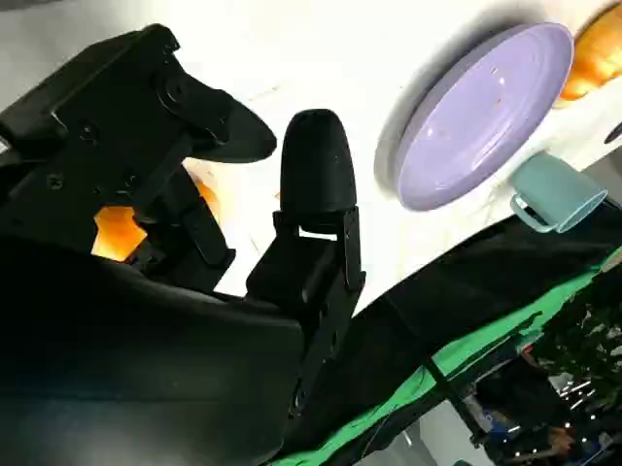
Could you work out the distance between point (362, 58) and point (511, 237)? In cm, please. 96 cm
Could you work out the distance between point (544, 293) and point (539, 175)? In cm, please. 57 cm
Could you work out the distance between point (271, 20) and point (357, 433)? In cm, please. 95 cm
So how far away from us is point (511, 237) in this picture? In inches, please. 41 in
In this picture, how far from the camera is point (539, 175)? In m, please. 0.52 m
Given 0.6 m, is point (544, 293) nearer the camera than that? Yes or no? no
